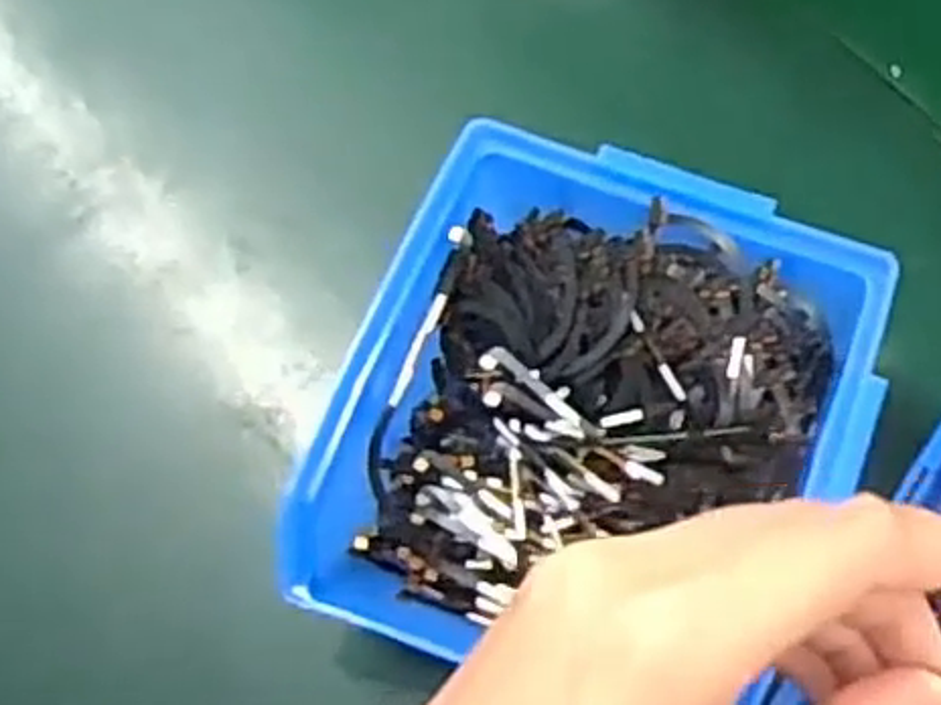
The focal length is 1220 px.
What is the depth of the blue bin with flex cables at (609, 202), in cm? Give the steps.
Edges: (637, 153), (449, 662)
Actual span ≈ 15.1 cm
Apparent span = √((637 - 449)² + (662 - 153)²) = 543 px
Distance = focal length × actual span / apparent span = 1220 × 15.1 / 543 = 33.9 cm
